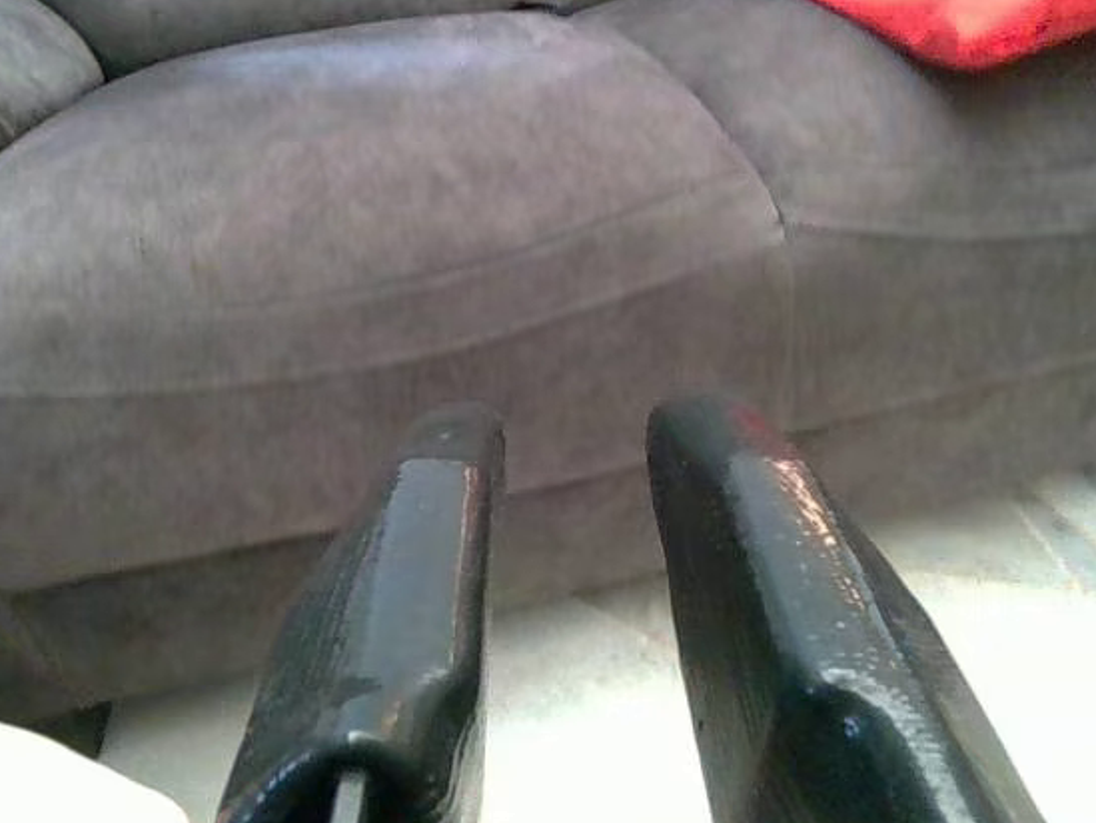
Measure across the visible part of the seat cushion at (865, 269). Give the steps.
True span ≈ 26.3 cm
Edges: (865, 32), (865, 414)
Span in the image = 414 - 32 = 382 px
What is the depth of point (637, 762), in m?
0.583
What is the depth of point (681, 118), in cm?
51.4
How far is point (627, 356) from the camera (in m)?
0.480
